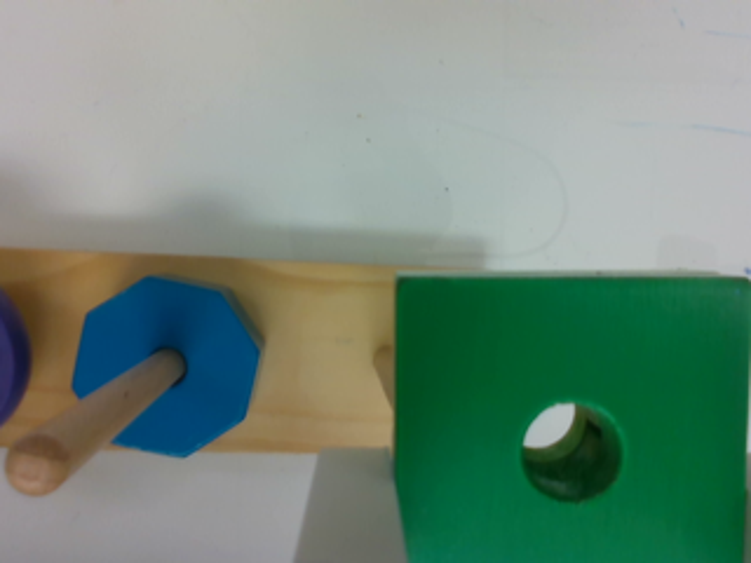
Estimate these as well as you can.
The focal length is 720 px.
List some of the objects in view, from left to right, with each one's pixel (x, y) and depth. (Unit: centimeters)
1. purple round block: [15, 343]; 28.1 cm
2. blue octagonal block: [207, 324]; 28.8 cm
3. wooden peg board: [322, 327]; 32.1 cm

